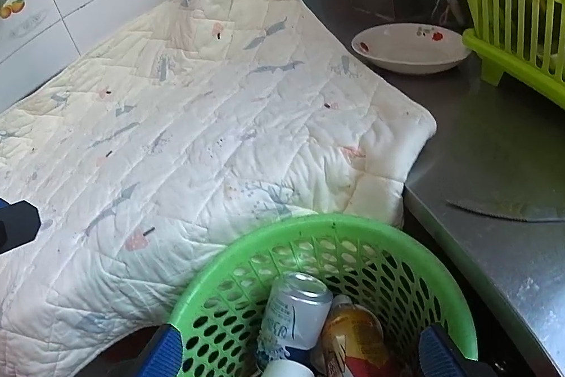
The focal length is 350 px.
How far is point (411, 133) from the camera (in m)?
0.31
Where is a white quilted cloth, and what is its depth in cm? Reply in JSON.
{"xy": [222, 115], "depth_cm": 43.8}
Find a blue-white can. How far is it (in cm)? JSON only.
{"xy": [300, 300], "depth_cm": 33.6}
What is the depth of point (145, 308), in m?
0.36
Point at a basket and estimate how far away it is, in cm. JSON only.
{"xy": [366, 260], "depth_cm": 35.8}
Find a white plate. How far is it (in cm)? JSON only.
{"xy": [397, 46], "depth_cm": 48.4}
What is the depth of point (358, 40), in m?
0.48
